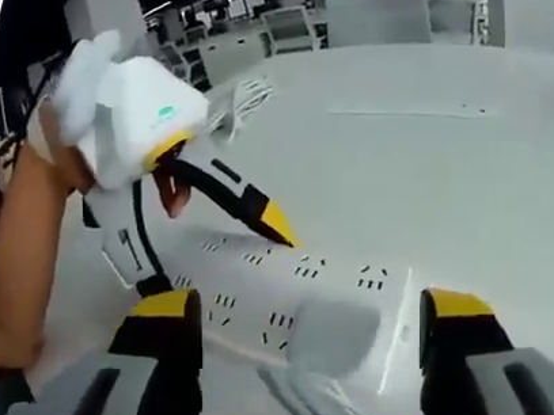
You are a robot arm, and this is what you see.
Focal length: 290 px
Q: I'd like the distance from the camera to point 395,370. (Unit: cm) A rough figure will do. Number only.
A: 15
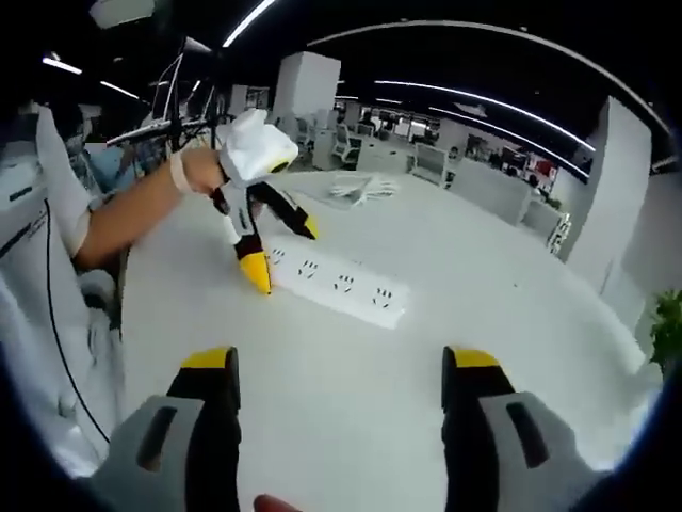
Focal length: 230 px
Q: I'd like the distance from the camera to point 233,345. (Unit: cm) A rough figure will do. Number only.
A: 19
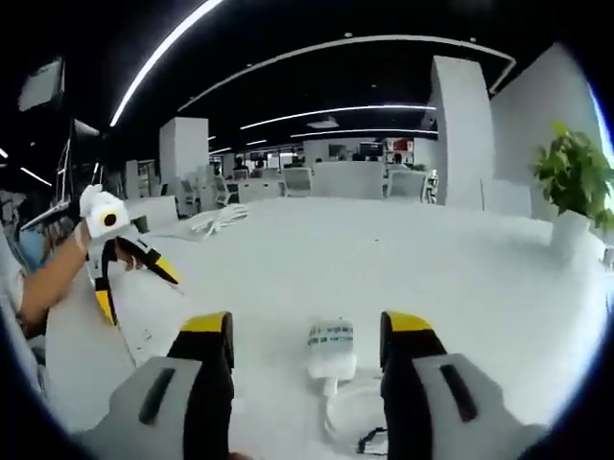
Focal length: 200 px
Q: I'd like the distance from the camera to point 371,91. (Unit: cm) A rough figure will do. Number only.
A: 337
